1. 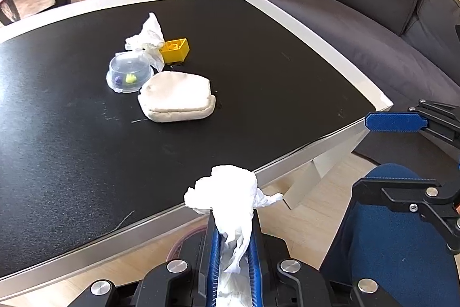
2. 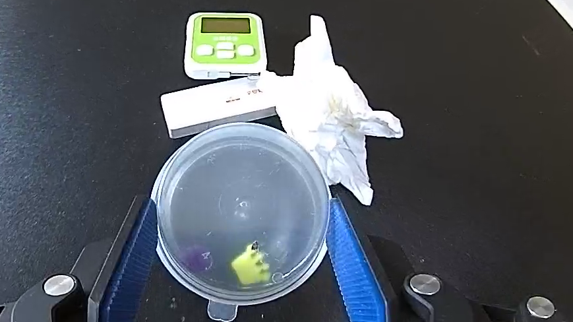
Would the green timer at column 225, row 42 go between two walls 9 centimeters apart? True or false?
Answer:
True
